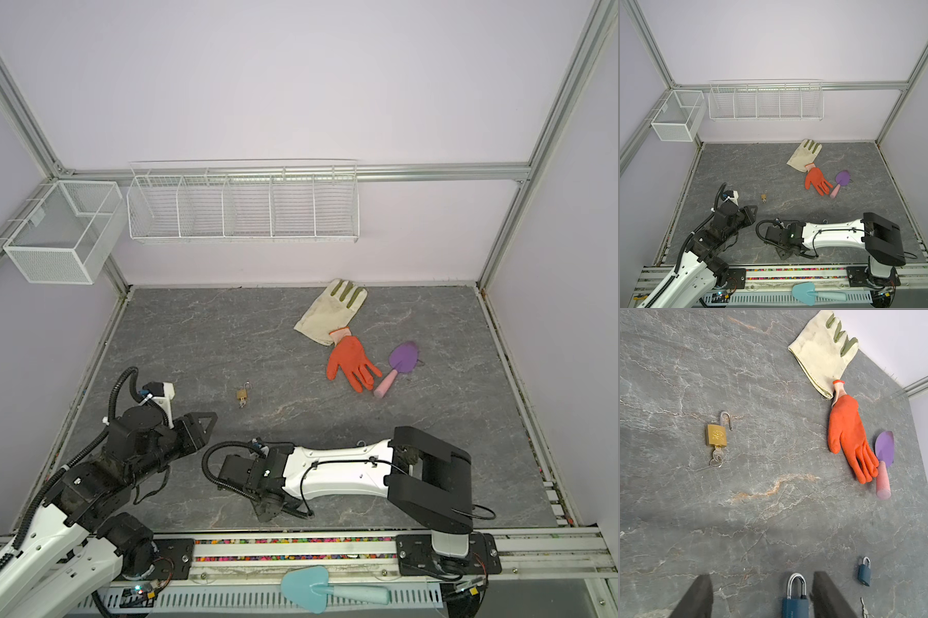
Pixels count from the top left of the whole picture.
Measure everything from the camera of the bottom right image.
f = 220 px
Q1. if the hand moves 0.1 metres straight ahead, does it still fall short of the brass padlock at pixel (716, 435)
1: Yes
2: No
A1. 1

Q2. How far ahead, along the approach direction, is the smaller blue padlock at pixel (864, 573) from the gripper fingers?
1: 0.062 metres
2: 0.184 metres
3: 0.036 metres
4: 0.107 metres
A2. 2

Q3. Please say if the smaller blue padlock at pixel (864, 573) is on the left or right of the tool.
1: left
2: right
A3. 2

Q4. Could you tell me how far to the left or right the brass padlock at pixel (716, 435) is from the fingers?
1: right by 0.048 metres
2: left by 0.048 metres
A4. 2

